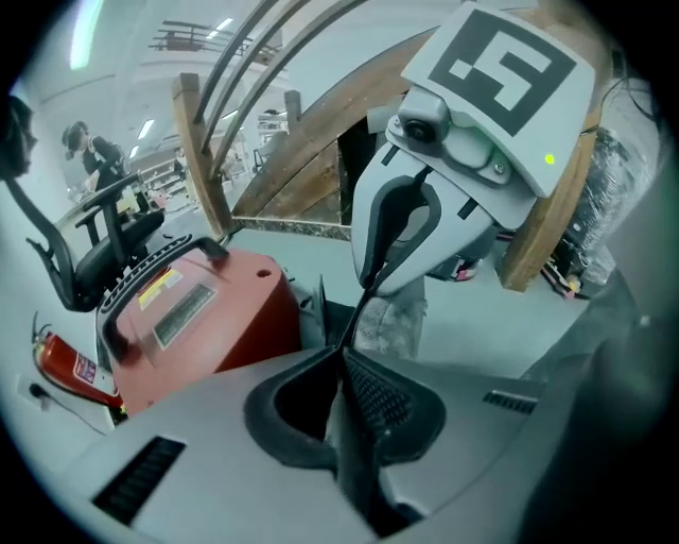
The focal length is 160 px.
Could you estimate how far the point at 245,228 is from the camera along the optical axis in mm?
1296

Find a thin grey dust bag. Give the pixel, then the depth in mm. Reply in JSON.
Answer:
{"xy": [389, 320], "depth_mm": 126}

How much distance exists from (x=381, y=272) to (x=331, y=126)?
0.866 m

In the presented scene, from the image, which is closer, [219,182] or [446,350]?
[446,350]

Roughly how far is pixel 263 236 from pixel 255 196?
12.32 inches

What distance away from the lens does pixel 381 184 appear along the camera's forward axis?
10.3 cm

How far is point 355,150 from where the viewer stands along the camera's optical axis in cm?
77.2

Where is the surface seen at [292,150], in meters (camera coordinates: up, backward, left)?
(0.682, -0.761, 0.259)

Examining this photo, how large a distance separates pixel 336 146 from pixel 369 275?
2.758 feet

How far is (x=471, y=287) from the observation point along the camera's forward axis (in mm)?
682

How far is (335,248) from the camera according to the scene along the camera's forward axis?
38.99 inches

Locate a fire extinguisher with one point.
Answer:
(67,369)

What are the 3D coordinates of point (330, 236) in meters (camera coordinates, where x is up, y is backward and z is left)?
(0.233, -1.050, 0.053)

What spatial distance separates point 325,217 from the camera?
983mm

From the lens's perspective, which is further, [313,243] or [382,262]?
[313,243]

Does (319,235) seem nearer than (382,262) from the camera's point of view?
No

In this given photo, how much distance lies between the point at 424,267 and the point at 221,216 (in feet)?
5.190

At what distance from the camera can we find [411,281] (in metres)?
0.107

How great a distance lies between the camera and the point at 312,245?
102.4 centimetres
